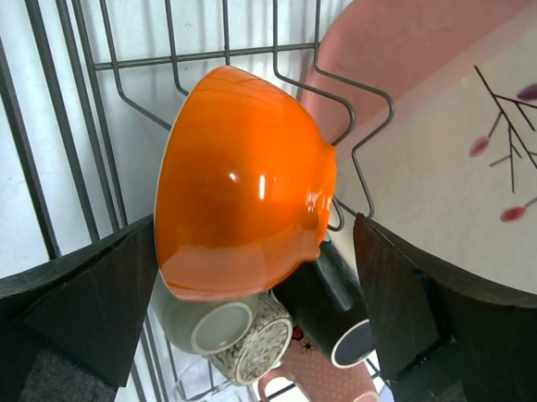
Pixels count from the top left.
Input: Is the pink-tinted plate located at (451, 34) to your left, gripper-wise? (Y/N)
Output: N
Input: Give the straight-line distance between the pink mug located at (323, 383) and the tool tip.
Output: 21.2 cm
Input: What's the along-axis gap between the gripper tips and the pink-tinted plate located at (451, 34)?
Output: 8.0 cm
